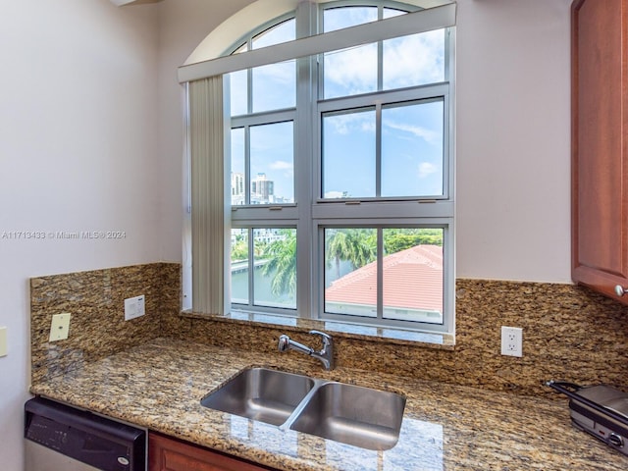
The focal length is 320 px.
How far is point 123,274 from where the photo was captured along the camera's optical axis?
5.35 ft

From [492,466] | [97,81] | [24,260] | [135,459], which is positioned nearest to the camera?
[492,466]

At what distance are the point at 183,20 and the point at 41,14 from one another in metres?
0.68

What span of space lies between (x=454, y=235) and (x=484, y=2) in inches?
36.4

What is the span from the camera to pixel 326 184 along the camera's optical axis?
5.67ft

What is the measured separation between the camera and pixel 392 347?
4.49ft

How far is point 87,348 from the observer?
1453mm

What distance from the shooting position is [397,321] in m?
1.60

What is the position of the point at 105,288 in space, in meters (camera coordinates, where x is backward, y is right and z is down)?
(-1.54, -1.01, 0.26)

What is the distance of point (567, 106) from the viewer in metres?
1.14

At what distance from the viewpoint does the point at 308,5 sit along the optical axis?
1715mm

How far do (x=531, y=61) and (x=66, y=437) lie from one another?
7.20 ft

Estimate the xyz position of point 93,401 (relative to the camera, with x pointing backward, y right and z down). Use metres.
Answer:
(-1.14, -0.79, 0.59)

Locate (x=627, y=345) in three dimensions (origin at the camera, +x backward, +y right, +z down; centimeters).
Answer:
(-108, 106, 37)

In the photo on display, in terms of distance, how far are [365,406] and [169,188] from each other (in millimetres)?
1518

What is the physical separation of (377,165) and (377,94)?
353mm

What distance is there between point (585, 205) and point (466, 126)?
49 centimetres

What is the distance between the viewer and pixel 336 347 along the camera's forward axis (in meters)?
1.46

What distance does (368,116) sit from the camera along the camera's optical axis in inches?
64.5

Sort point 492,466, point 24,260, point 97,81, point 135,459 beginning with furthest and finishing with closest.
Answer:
point 97,81, point 24,260, point 135,459, point 492,466

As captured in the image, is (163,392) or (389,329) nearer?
(163,392)

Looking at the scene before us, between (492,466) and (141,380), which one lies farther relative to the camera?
(141,380)

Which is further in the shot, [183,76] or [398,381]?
[183,76]
